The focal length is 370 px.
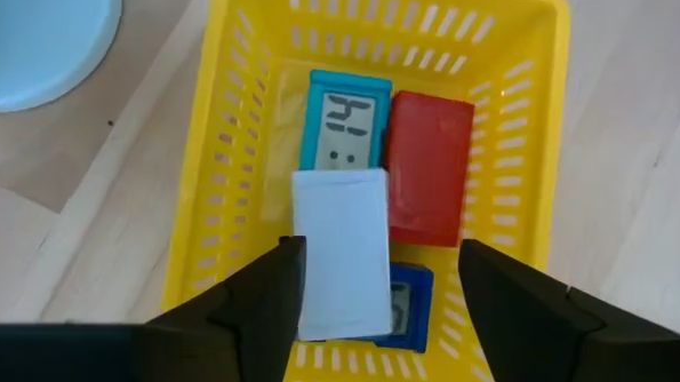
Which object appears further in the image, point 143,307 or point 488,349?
point 143,307

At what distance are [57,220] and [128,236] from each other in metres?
0.030

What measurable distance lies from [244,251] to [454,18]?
0.398ft

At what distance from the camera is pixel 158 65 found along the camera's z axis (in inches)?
6.43

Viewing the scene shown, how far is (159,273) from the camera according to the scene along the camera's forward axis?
0.525ft

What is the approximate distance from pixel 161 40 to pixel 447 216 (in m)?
0.144

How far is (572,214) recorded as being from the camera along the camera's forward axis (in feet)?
0.577

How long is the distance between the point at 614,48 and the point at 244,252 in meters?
0.205

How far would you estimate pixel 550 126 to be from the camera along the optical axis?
11.6 centimetres

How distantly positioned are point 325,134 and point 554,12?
0.288 feet

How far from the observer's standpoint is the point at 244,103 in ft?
0.454

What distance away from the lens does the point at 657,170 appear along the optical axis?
0.180 meters

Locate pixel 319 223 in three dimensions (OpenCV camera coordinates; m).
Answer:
(-0.007, 0.011, 0.131)

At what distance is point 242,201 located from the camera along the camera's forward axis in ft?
0.492

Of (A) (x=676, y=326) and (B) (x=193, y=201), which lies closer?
(B) (x=193, y=201)

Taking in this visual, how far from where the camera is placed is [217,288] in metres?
0.072

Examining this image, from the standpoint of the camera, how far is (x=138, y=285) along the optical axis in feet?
0.522

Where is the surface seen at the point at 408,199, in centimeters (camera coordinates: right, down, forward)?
(2.6, 0.3, 13.9)

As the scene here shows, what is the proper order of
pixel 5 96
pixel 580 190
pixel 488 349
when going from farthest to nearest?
pixel 580 190, pixel 5 96, pixel 488 349

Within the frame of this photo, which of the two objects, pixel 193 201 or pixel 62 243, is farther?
pixel 62 243

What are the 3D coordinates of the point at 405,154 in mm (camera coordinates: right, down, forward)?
(25, -14, 140)

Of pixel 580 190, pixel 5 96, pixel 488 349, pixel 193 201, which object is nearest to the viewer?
pixel 488 349

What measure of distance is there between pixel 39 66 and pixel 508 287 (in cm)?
18.5
